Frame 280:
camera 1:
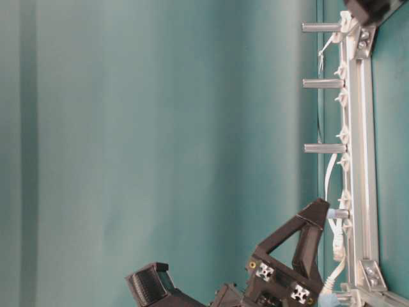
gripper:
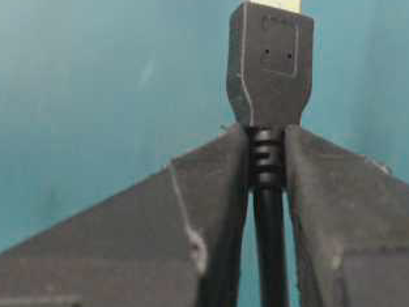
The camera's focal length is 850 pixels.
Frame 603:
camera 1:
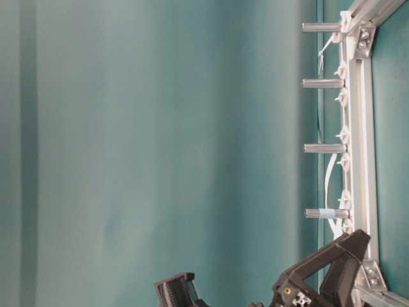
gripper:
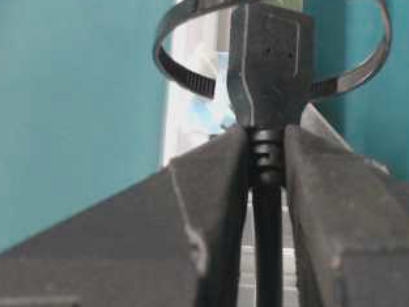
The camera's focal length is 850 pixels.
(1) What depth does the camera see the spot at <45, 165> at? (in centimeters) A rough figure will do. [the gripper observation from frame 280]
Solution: around 22 centimetres
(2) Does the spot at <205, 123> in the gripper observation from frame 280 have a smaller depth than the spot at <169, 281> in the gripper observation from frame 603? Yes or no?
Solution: no
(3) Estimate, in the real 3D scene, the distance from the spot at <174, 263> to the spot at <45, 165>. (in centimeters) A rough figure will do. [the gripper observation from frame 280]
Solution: around 14 centimetres
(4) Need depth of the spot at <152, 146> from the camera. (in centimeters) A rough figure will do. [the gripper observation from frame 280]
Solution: around 22 centimetres
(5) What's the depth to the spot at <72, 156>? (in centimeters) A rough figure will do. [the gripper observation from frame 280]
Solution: around 22 centimetres
